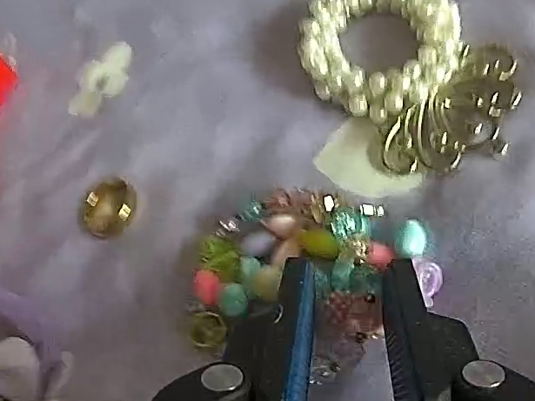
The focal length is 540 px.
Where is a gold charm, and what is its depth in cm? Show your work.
Location: (454, 122)
Edge pixels: (405, 111), (517, 106)
Span in pixels = sqrt((517 - 405)^2 + (111 - 106)^2) = 112 px
Physical span ≈ 3.4 cm
Depth = focal length * physical span / span in pixels = 540 * 3.4 / 112 = 16.4 cm
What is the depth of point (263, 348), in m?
0.09
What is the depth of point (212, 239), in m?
0.16
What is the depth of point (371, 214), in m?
0.15
